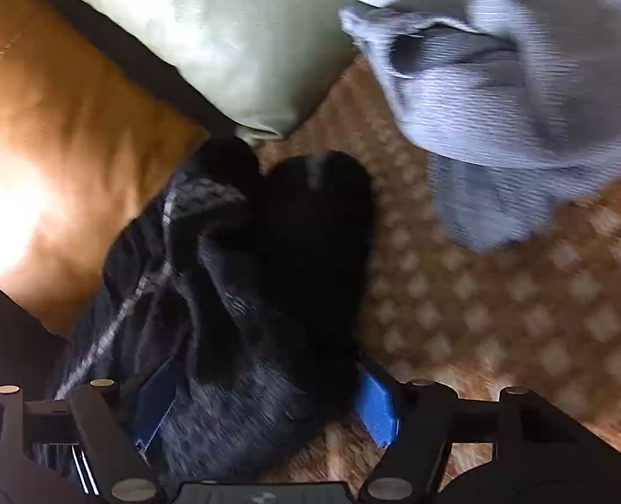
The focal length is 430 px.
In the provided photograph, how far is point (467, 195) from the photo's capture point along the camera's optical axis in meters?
0.133

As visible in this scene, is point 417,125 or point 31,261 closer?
point 417,125

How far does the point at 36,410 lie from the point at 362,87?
272 mm

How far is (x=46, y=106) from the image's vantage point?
0.349 metres

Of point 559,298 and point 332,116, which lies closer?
point 559,298

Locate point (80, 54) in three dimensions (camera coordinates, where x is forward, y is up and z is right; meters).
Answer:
(0.361, 0.204, -0.226)

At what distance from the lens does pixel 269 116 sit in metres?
0.381

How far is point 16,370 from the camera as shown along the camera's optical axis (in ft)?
1.888

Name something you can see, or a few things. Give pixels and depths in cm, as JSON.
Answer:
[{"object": "grey garment", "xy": [514, 85], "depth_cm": 9.9}]

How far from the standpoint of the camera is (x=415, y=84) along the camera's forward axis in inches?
5.10

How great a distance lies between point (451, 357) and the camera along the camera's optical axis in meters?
0.135

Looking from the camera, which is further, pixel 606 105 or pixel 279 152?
pixel 279 152

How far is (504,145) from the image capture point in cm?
10.3

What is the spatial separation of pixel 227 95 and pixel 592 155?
338 mm

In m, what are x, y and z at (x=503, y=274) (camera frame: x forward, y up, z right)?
(0.134, -0.007, 0.065)

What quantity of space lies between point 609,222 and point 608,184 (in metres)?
0.011

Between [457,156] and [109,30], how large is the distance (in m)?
0.395

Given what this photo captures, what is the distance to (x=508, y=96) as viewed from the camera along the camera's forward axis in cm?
9.9
